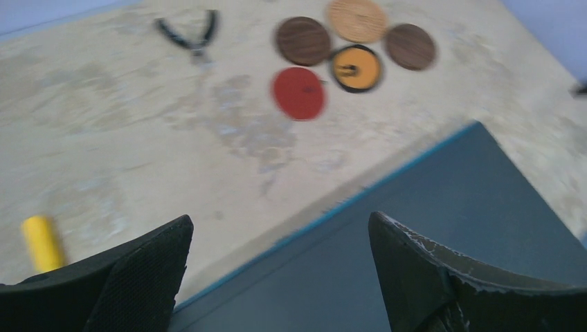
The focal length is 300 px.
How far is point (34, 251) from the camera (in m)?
0.284
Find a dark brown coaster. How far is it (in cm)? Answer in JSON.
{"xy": [302, 38], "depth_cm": 44.1}
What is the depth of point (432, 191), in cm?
34.6
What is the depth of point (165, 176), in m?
0.345
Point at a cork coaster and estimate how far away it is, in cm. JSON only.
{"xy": [357, 17], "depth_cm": 47.3}
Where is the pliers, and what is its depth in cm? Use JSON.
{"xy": [196, 45], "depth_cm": 40.5}
